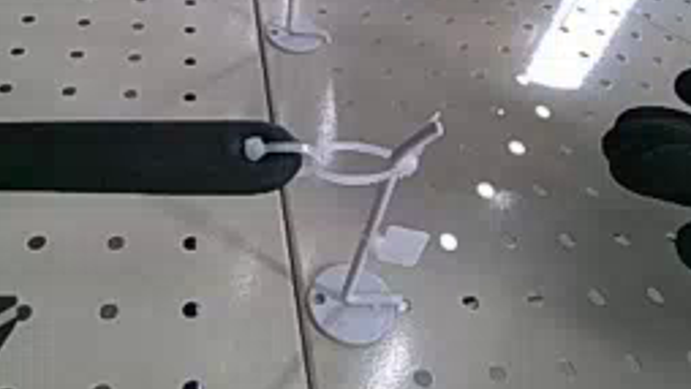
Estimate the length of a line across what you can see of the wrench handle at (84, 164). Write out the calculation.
Physical span ≈ 1.7 cm
Opposite edges: (84, 192), (85, 124)
Apparent span = sqrt((85 - 84)^2 + (192 - 124)^2) = 68 px
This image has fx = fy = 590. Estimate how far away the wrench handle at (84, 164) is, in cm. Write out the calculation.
Depth = focal length * physical span / apparent span = 590 * 1.7 / 68 = 14.8 cm
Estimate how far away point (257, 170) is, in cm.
14.8
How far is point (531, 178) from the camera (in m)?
0.29
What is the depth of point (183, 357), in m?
0.20
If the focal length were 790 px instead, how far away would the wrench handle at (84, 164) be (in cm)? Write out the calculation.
Depth = focal length * physical span / apparent span = 790 * 1.7 / 68 = 19.8 cm
